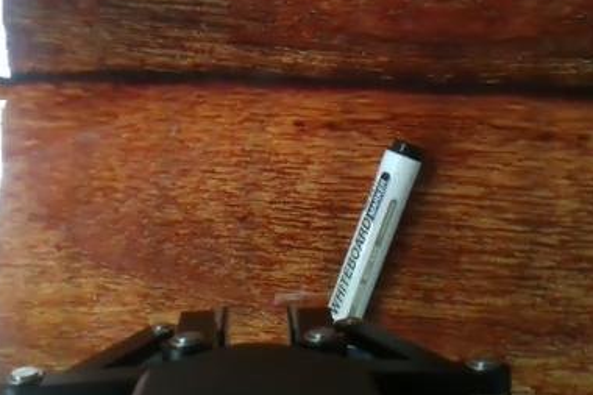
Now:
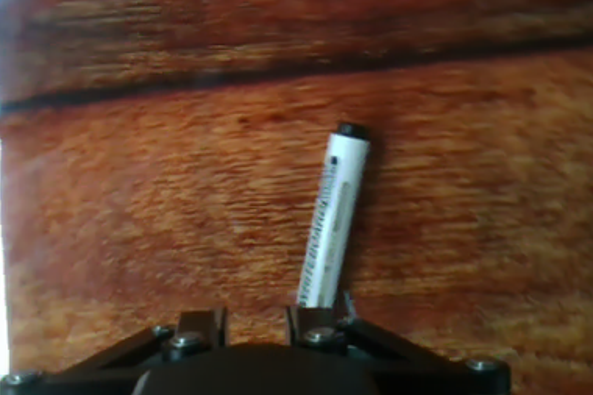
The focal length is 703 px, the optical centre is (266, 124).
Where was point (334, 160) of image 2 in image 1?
[386, 176]
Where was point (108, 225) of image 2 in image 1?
[151, 205]
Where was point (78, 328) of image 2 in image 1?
[107, 300]
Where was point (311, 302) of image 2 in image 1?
[342, 311]
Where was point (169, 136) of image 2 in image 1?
[223, 128]
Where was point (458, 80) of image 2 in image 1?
[515, 115]
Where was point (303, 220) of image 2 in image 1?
[344, 230]
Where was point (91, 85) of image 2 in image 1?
[153, 67]
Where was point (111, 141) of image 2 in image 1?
[164, 125]
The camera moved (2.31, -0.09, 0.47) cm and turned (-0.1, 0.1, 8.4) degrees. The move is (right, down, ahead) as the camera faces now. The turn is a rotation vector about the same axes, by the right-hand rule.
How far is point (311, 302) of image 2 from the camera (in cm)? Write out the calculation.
Same point in image 1: (342, 311)
Lens distortion: small
Corrected for the turn = (342, 311) rotated by (0.1, -0.1, -8.4) degrees = (367, 297)
Disparity in x = 367 - 311 = 56 px
Pixels from centre = 367 - 266 = 101 px
Depth = (focal length · move right - pixels from centre · move ahead) / disparity = (703 · 2.31 - 101 · 0.47) / 56 = (1623.93 - 47.47) / 56 = 1576.46 / 56 = 28.2 cm
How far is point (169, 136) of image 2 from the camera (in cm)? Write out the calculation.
Same point in image 1: (223, 128)
Lens distortion: small
Corrected for the turn = (223, 128) rotated by (0.1, -0.1, -8.4) degrees = (223, 133)
Disparity in x = 223 - 169 = 54 px
Pixels from centre = 223 - 266 = -43 px
Depth = (focal length · move right - pixels from centre · move ahead) / disparity = (703 · 2.31 - (-43) · 0.47) / 54 = (1623.93 - (-20.21)) / 54 = 1644.14 / 54 = 30.4 cm
